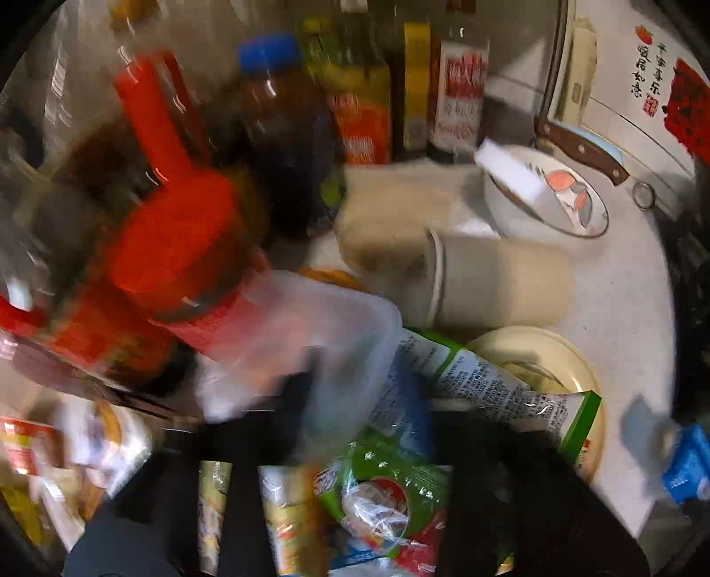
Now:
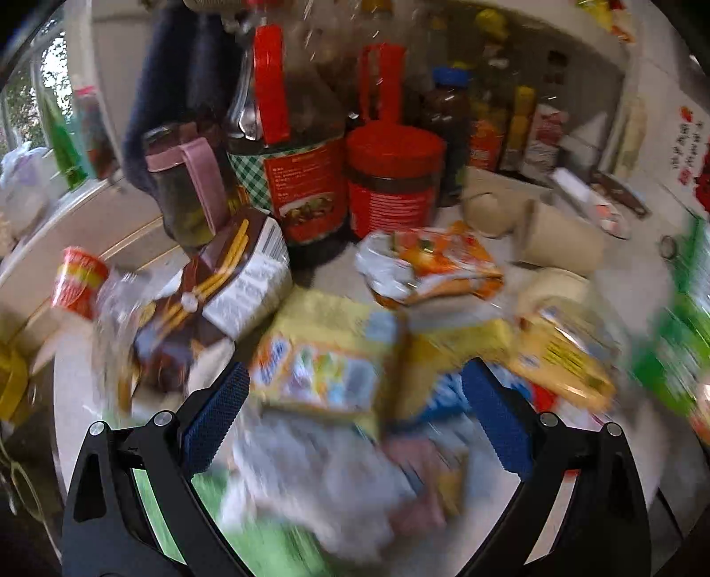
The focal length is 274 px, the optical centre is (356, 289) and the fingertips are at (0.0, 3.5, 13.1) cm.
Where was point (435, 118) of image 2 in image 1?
[259, 129]
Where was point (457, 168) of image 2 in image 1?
[321, 183]
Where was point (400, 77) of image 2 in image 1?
[166, 110]
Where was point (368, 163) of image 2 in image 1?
[141, 298]
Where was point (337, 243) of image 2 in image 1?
[183, 352]
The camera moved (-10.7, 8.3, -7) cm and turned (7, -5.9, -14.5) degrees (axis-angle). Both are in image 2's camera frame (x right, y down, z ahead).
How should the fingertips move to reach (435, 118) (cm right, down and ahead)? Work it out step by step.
Match in image 1: (259, 129)
Lens distortion: too large to triangulate
Depth by eye: about 23.7 cm
Right of the camera: about 8.3 cm
Down from the camera: about -17.9 cm
Offset = (right, down, depth) - fingertips = (8.3, -17.9, 23.7) - (0.0, 3.5, 13.1) = (8.3, -21.4, 10.6) cm
Between the fingers? no
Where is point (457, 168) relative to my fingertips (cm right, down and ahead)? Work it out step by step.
Match in image 1: (321, 183)
Lens distortion: too large to triangulate
Depth by eye: about 27.7 cm
Right of the camera: about 11.6 cm
Down from the camera: about -13.8 cm
Offset = (right, down, depth) - fingertips = (11.6, -13.8, 27.7) - (0.0, 3.5, 13.1) = (11.6, -17.3, 14.6) cm
Between the fingers? no
